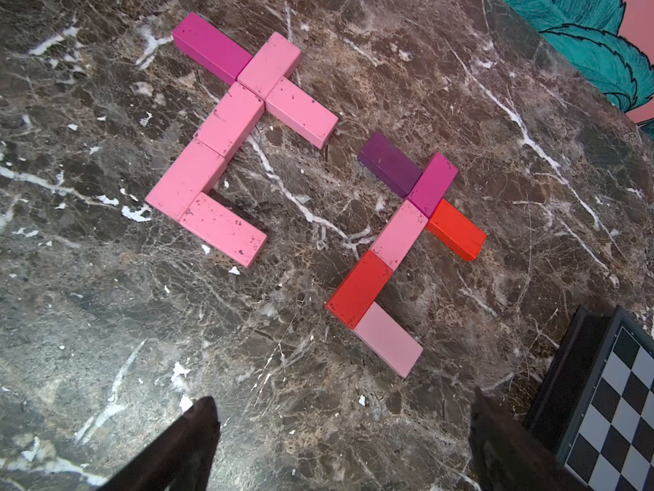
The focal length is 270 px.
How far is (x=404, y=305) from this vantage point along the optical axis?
0.844 feet

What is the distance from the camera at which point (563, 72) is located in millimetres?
353

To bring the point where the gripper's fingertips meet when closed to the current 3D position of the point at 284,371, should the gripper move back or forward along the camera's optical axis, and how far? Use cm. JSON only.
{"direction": "forward", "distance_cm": 13.4}

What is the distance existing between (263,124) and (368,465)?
293 mm

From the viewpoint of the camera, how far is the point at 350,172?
0.269 m

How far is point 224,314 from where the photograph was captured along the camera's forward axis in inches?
8.92

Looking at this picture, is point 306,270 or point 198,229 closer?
point 198,229

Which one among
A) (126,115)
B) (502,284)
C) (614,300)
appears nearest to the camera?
(126,115)

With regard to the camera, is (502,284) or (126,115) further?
(502,284)

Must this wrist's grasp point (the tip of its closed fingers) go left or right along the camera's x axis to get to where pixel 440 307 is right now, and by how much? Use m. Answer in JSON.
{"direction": "right", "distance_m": 0.105}

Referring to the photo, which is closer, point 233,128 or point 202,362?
point 202,362

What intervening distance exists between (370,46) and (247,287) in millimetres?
265

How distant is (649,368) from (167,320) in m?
0.455

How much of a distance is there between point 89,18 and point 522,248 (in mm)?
455

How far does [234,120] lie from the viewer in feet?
0.788

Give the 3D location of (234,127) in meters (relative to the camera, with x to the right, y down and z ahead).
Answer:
(-0.078, -0.092, 0.239)

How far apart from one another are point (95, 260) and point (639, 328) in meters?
0.500

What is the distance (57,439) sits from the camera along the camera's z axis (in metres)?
0.194

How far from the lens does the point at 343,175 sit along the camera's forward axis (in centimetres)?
26.7

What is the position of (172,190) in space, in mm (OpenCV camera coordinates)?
(-119, -39, 221)

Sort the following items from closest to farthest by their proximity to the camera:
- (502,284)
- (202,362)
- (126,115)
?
(202,362) → (126,115) → (502,284)

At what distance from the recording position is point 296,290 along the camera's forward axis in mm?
241

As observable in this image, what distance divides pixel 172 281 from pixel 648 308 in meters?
0.530

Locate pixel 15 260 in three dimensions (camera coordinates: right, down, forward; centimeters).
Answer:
(-22.0, 1.0, 20.7)

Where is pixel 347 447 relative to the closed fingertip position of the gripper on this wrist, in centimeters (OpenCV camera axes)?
(1.2, 10.5, 13.3)

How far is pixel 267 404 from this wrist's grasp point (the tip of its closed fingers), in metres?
0.153

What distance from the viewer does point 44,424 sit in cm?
19.4
